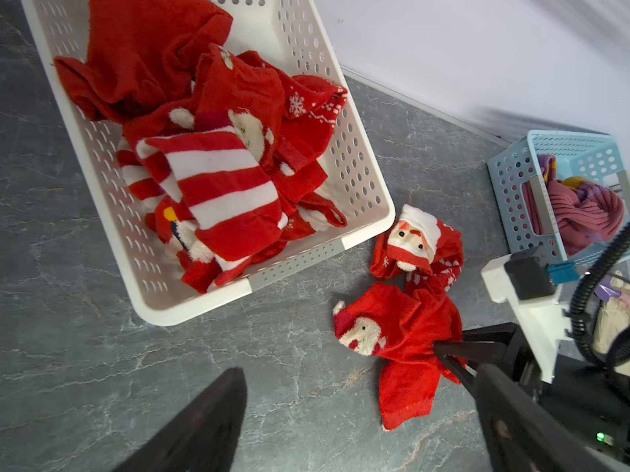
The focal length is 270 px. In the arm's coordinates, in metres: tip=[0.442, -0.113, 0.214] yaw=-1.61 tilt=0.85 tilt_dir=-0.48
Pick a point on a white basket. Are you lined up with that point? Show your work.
White basket: at (279, 28)
Spot straight below the gripper: (268, 337)
Error right in the image ≈ -0.021 m (measured parallel to the ground, though from here the point appears right of the landing spot)
Error up in the image ≈ 0.329 m
Image right, in the arm's axes = (cos(yaw), sin(yaw)) = (cos(-1.61), sin(-1.61)) = (-0.039, -0.999)
Image up, in the arm's axes = (-sin(yaw), cos(yaw)) = (0.999, -0.039)
Move = error right × image right + error up × image up = -0.021 × (-0.039, -0.999) + 0.329 × (0.999, -0.039) = (0.329, 0.008) m
New position = tip + move = (0.442, -0.113) + (0.329, 0.008) = (0.771, -0.105) m
Distance to move = √(0.329² + 0.008²) = 0.329 m
Lined up (within 0.02 m)? 0.329 ≥ 0.02, so no
